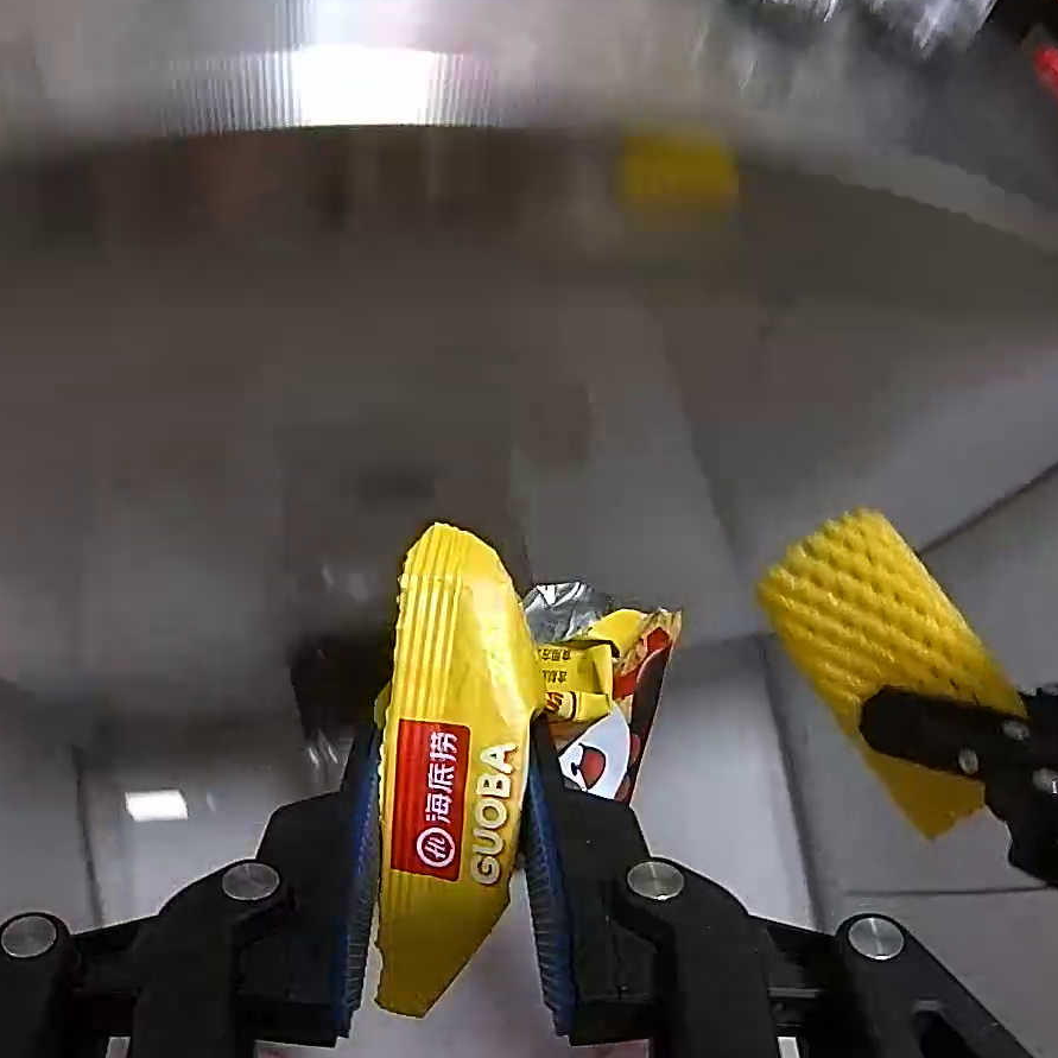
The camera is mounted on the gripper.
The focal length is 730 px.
Edge to edge, the yellow wrapper at column 463, row 697 spans 0.021 meters.
The depth at the yellow wrapper at column 463, row 697 is 0.106 meters.
